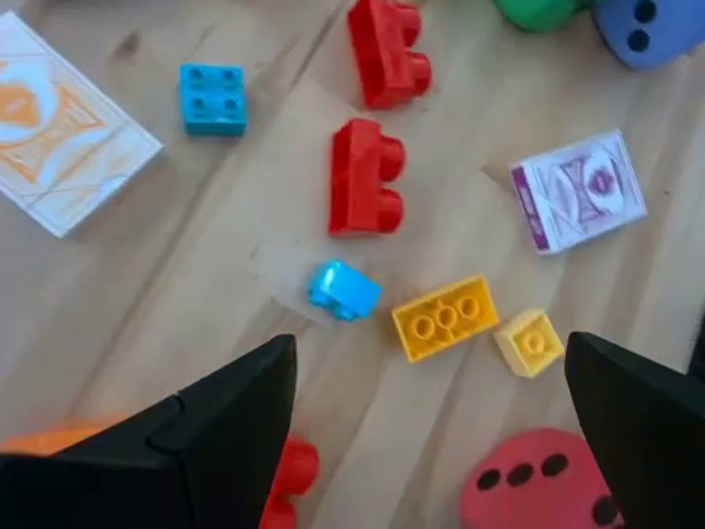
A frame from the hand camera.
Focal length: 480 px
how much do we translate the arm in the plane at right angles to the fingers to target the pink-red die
Right: 0.068 meters, down: 0.143 meters
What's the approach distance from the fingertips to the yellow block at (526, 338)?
0.175 meters
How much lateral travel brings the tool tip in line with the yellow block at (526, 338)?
Right: 0.075 meters
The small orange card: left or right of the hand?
Left
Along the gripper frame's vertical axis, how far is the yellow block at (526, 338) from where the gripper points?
Down: 0.090 meters
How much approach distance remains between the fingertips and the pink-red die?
0.105 meters
